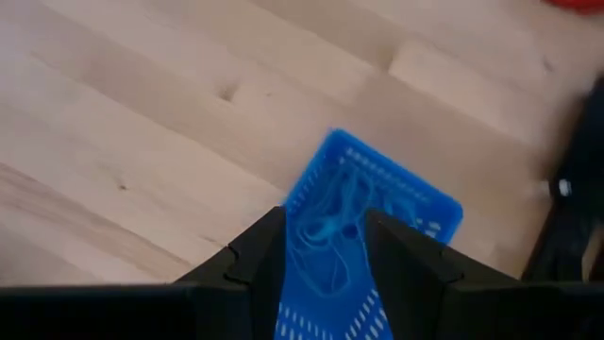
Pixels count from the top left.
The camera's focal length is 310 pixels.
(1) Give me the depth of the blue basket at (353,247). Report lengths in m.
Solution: 0.263
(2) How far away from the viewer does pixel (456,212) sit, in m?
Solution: 0.221
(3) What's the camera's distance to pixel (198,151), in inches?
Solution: 10.6
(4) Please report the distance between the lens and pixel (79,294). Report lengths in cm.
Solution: 3.4
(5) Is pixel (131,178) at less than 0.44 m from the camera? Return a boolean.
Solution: true
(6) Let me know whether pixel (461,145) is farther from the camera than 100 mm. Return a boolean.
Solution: true
